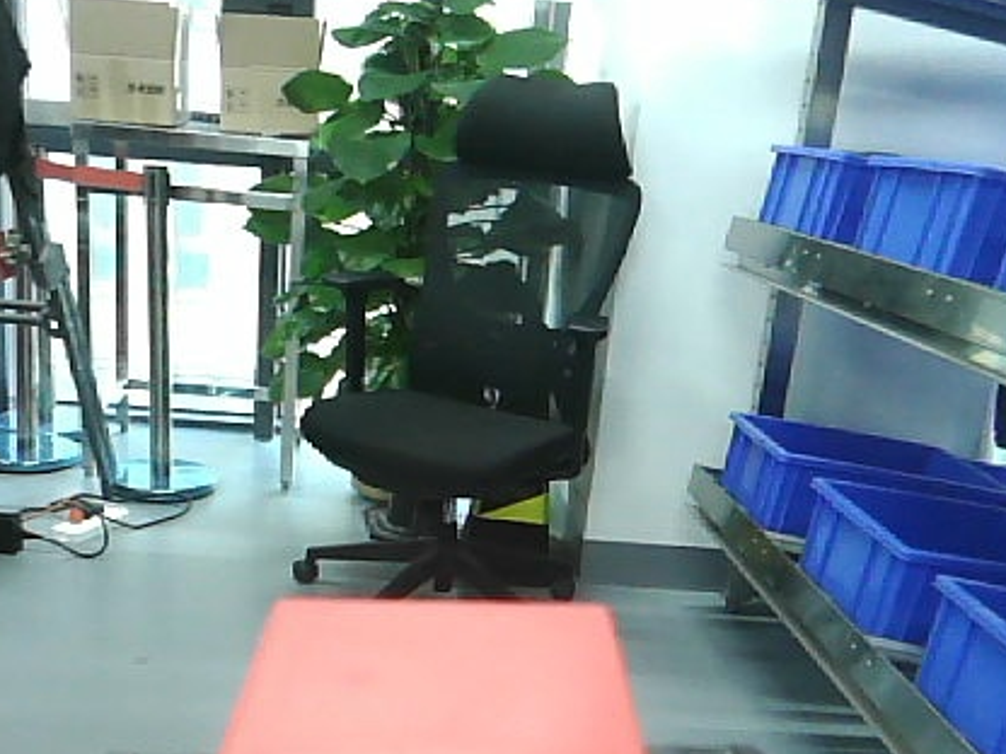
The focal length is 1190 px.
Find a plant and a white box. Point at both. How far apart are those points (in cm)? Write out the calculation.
Plant: pixel (383, 138), depth ≈ 294.6 cm
White box: pixel (124, 42), depth ≈ 310.3 cm
Difference in the image plane ≈ 73.4 cm
Depth difference = 310.3 - 294.6 = 15.7 cm
Straight-line distance = sqrt(difference in the image plane^2 + depth difference^2) = sqrt(73.4^2 + 15.7^2) = 75.1 cm
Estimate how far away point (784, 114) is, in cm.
255.9
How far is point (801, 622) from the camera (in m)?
2.03
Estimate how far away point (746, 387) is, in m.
2.75
